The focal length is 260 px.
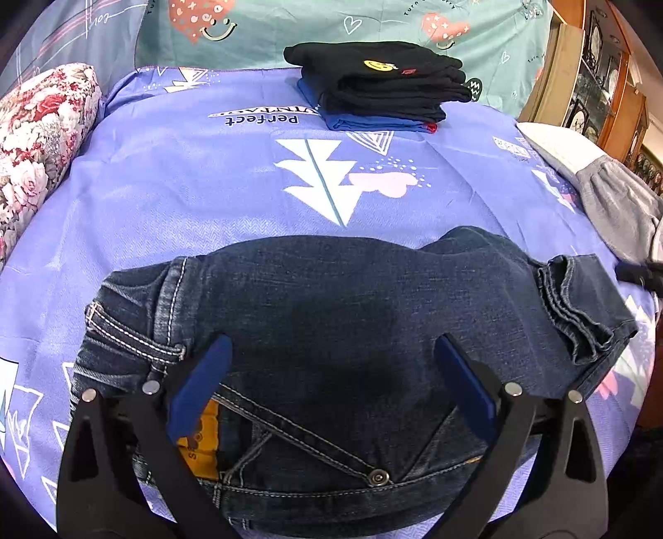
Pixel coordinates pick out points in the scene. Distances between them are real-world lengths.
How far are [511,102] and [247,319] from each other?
3.490ft

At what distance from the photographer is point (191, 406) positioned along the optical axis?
68mm

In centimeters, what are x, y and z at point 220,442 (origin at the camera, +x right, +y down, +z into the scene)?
(-5.5, 8.9, 9.5)

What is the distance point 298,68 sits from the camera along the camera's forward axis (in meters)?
0.46

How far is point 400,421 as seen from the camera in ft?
0.35

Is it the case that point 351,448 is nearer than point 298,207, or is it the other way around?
point 351,448

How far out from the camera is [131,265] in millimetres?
162

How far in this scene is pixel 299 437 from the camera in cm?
9.9

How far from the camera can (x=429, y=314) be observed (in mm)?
145

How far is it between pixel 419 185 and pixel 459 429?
26.4 centimetres

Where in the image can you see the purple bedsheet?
(207, 187)

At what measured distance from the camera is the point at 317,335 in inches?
5.09

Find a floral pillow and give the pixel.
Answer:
(37, 145)

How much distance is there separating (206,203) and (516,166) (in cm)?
60.1

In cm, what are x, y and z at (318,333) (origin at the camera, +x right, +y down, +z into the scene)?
(-0.7, 3.7, 13.0)

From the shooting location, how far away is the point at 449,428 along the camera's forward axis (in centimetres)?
10.5

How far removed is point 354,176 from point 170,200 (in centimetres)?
20.0

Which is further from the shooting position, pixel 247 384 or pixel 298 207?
pixel 298 207

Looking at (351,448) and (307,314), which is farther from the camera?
(307,314)
